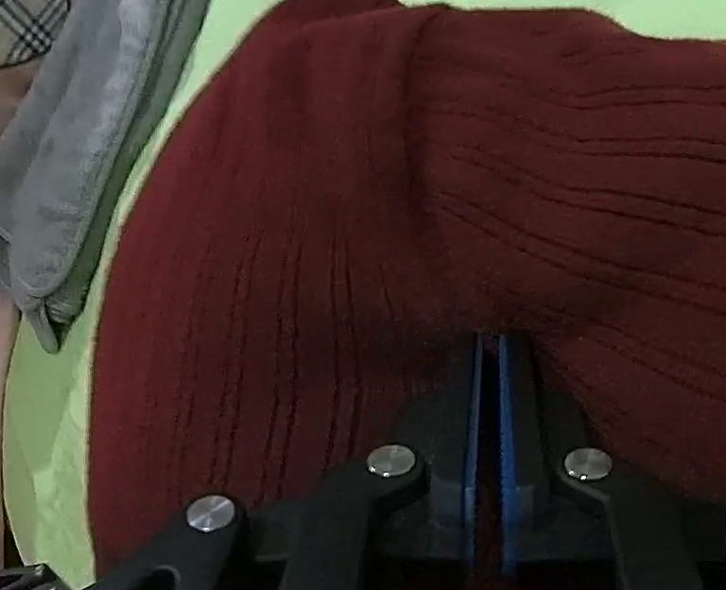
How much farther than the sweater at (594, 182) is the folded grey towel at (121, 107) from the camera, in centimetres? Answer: Roughly 31.5cm
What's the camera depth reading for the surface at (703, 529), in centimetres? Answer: Roughly 6.7cm
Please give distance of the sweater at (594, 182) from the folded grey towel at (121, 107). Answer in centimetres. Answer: Roughly 41.9cm
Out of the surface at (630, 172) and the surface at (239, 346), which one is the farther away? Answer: The surface at (239, 346)
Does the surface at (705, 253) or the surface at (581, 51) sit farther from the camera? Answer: The surface at (581, 51)
